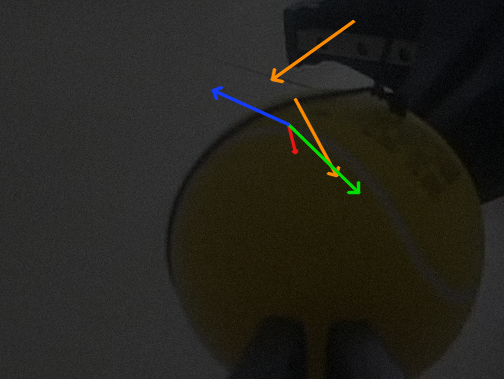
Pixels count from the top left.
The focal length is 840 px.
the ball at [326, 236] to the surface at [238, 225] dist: 1.4 centimetres
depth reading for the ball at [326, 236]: 12.4 centimetres
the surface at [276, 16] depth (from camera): 103.2 centimetres
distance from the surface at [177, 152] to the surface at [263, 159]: 52.5 centimetres
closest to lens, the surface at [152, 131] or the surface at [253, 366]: The surface at [253, 366]
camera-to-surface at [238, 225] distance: 13.0 centimetres
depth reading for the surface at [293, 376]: 9.8 centimetres
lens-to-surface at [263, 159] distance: 13.3 centimetres
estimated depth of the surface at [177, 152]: 65.4 centimetres
